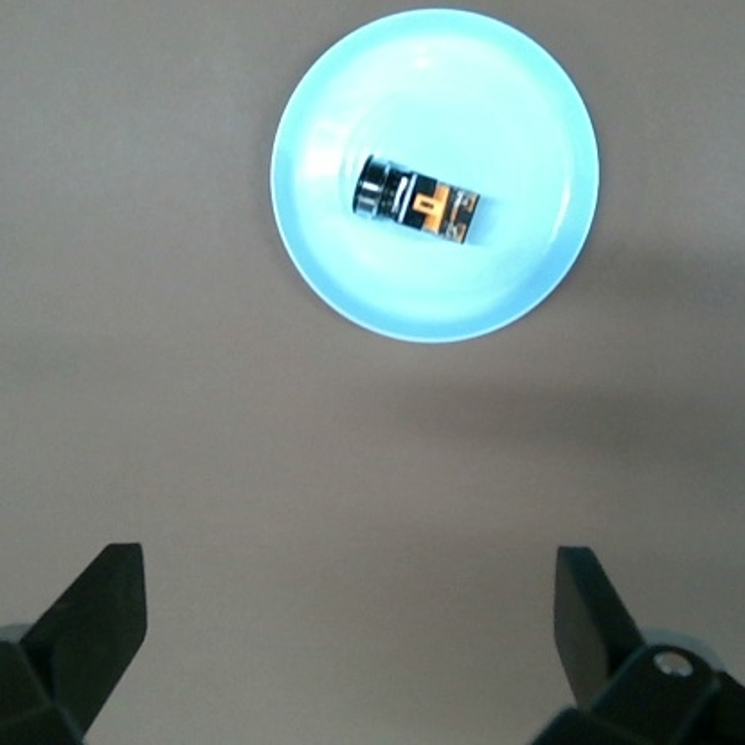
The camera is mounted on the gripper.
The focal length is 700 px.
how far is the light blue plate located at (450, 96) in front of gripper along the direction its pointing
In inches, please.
About 9.9in.
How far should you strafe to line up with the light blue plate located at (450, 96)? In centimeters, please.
Just about 4.2cm right.
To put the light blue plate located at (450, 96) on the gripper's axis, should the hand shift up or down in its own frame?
Move the gripper up.
